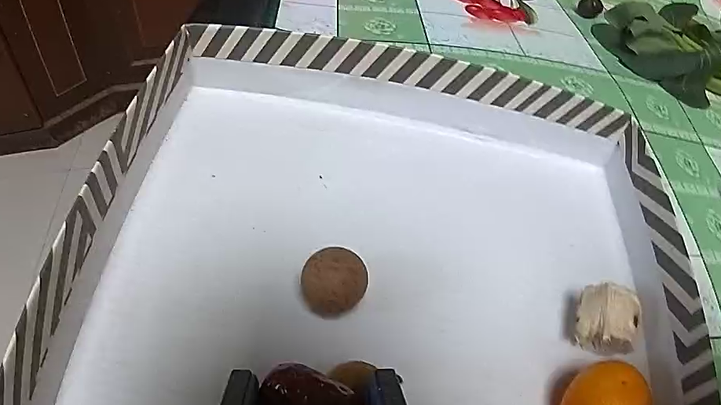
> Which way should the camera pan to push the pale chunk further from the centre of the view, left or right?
Left
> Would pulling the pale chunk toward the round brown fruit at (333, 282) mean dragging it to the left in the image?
Yes
